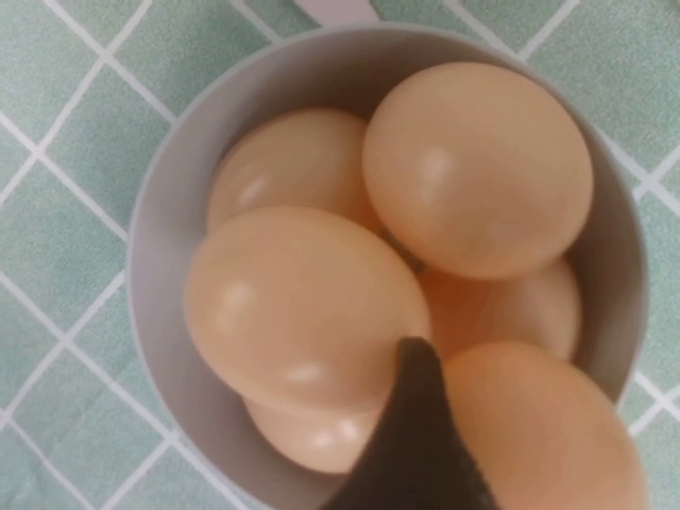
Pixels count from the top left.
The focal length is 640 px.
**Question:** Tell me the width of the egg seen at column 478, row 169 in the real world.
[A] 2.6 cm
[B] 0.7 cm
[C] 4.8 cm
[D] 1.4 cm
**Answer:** [C]

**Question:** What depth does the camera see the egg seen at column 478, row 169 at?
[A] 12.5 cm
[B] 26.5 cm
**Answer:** [A]

